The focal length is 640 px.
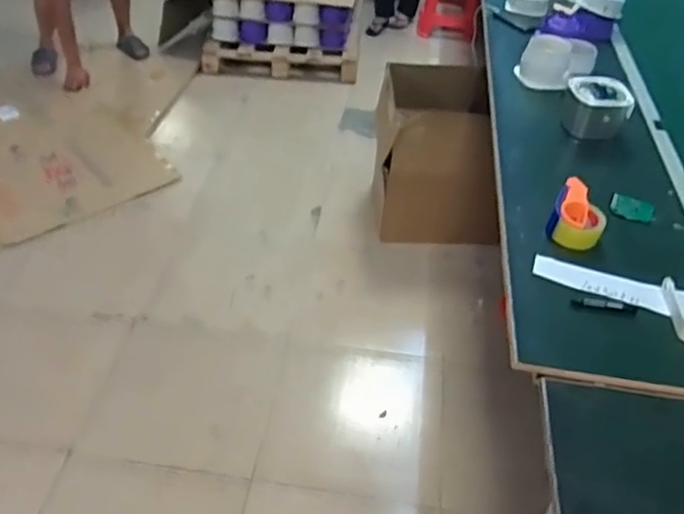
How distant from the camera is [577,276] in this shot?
3.935 ft

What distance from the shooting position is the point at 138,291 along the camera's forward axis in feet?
7.43

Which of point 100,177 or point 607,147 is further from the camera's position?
point 100,177

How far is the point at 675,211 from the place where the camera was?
4.600 ft

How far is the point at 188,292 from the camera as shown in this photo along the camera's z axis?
7.492 ft

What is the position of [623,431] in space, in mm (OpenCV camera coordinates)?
(426, 264, 968)

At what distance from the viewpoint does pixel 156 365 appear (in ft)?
6.61

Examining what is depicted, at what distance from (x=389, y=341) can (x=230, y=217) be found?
90.7cm

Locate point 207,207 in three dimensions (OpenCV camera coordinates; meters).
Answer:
(-0.554, -0.205, 2.644)

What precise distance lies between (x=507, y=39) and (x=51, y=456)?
6.173 feet

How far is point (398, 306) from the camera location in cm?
223.1

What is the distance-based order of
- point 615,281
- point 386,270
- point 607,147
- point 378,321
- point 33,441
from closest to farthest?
point 615,281
point 607,147
point 33,441
point 378,321
point 386,270

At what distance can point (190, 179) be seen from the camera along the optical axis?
279.2 centimetres

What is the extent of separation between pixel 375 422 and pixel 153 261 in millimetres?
1079

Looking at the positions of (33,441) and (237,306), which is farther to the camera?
(237,306)

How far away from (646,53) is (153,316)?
6.945ft

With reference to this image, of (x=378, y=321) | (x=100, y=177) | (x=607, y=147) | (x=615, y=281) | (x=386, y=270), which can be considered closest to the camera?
(x=615, y=281)

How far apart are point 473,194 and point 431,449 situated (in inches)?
36.87

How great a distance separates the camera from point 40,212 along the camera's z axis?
2487mm

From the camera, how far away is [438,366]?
2031 mm

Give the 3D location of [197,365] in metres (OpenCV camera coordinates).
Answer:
(-0.456, 0.342, 2.008)

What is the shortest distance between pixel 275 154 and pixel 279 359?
1.21m

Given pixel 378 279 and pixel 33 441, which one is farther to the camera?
pixel 378 279
